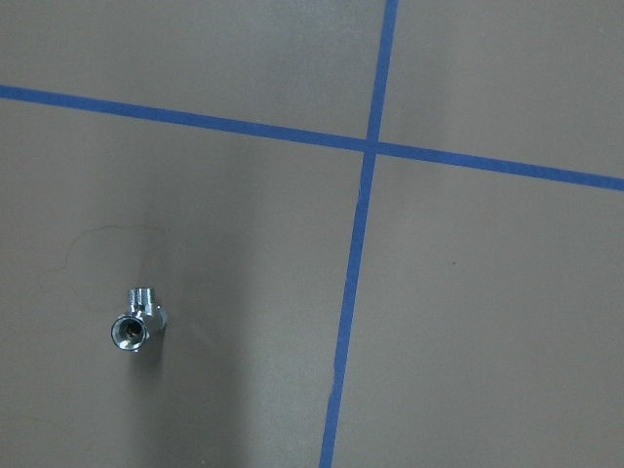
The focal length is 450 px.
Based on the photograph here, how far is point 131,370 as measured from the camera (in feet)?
1.19

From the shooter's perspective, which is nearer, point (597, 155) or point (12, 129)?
point (12, 129)

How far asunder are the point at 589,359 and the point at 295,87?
1.104ft

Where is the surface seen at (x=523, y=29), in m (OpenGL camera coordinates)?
(0.176, 0.169, -0.373)

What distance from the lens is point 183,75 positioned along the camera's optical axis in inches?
14.23

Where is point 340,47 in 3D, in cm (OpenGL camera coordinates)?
(2.3, 15.1, -36.7)

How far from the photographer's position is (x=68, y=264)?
35.9 cm

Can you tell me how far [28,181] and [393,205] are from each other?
293 mm

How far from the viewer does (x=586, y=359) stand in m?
0.38

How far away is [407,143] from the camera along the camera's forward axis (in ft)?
1.22

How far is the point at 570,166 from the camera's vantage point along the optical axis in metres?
0.38

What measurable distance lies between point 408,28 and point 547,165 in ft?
0.53

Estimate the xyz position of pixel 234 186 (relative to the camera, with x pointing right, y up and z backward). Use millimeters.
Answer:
(-63, 37, -365)

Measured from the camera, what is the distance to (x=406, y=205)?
14.63 inches

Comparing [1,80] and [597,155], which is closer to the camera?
[1,80]

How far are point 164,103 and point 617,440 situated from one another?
47.5 cm

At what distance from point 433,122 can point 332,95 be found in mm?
86

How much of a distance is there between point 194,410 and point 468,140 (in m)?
0.32

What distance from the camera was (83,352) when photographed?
0.36 metres

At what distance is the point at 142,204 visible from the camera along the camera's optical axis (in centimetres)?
36.1
